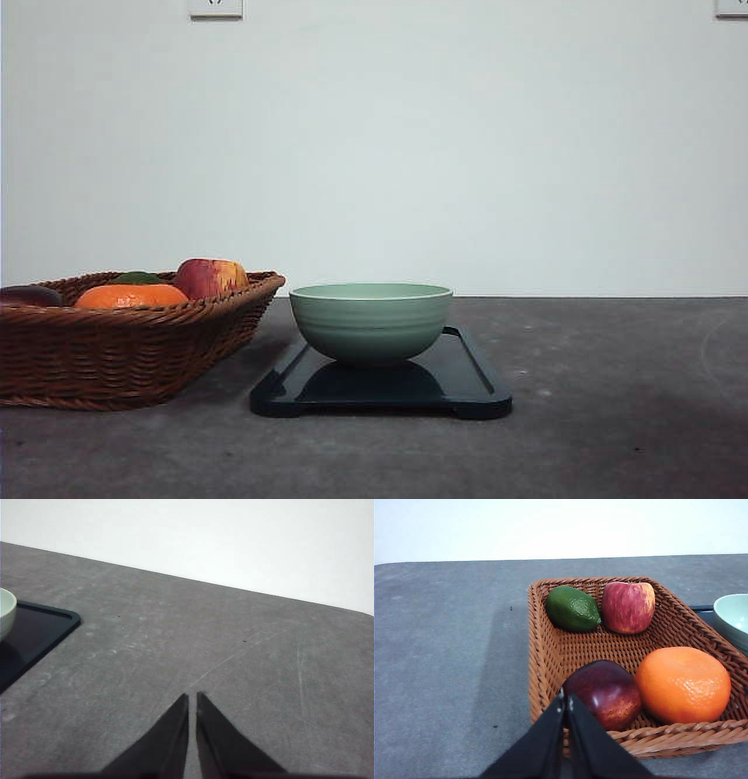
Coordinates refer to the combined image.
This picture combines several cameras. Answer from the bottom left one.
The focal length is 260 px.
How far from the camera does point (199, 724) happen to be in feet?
0.334

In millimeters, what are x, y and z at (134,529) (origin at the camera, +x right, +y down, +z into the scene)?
(-143, -270, 657)

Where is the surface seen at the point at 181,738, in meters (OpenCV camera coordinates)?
(-0.004, 0.036, 0.093)

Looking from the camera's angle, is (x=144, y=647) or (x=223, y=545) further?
(x=223, y=545)

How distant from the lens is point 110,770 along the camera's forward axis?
67 mm

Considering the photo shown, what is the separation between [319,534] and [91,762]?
647 millimetres

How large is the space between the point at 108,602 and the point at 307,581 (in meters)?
0.489

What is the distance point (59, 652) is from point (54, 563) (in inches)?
15.01

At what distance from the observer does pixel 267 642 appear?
47.4cm

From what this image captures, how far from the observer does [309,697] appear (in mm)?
358

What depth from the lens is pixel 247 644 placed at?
17.85 inches

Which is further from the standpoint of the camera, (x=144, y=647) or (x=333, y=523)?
(x=333, y=523)

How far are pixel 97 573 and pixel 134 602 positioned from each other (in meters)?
0.172

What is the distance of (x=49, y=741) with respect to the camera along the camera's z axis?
239 millimetres

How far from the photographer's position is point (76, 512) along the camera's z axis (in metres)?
0.651

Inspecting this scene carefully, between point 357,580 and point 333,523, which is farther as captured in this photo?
point 357,580

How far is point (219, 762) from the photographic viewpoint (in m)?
0.071
